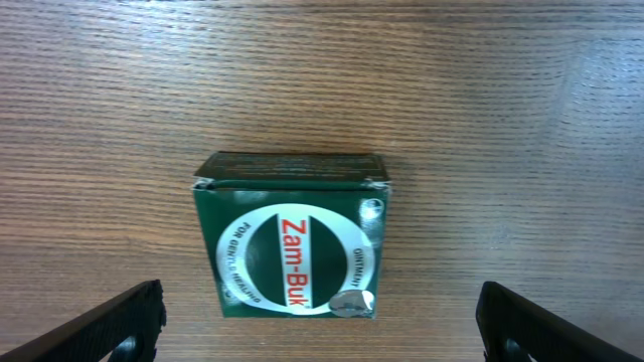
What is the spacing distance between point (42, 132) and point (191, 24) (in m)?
0.07

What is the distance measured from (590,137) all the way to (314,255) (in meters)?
0.11

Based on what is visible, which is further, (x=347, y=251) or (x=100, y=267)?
(x=100, y=267)

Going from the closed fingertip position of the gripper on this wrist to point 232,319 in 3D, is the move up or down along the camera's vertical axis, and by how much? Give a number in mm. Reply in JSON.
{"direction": "down", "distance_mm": 38}

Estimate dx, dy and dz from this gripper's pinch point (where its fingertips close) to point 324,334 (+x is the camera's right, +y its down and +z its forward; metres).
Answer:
(0.002, 0.048, 0.079)

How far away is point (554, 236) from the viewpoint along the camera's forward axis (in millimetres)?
143

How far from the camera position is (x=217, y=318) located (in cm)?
16.8

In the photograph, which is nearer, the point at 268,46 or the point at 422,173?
the point at 268,46

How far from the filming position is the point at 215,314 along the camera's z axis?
167 millimetres

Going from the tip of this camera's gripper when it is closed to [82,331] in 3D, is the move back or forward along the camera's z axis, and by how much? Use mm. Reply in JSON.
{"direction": "back", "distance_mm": 31}

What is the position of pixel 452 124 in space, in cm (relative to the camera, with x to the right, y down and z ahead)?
(4.7, -2.1, 11.9)

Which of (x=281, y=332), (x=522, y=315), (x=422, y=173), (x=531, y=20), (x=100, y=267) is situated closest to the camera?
(x=522, y=315)

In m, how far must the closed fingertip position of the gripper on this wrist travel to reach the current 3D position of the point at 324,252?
0.02

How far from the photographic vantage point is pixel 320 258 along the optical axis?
0.11m

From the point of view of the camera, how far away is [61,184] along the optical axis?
131 mm

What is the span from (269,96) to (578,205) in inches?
5.26

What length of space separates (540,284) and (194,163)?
168mm

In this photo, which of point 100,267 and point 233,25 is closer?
point 233,25

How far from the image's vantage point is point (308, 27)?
104 mm

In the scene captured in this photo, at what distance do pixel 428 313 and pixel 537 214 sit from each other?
0.07m

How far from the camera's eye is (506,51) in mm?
107

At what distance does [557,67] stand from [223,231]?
0.411 feet

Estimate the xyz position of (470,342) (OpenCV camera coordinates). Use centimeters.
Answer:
(8.0, 8.8, 17.7)

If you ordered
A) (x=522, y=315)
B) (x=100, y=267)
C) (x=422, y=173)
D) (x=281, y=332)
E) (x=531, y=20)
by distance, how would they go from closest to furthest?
(x=522, y=315) < (x=531, y=20) < (x=422, y=173) < (x=100, y=267) < (x=281, y=332)

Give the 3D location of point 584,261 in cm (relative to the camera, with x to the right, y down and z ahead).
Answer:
(12.1, 3.7, 15.0)

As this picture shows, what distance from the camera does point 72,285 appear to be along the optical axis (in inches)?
6.20

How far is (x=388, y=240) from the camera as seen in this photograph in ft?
0.47
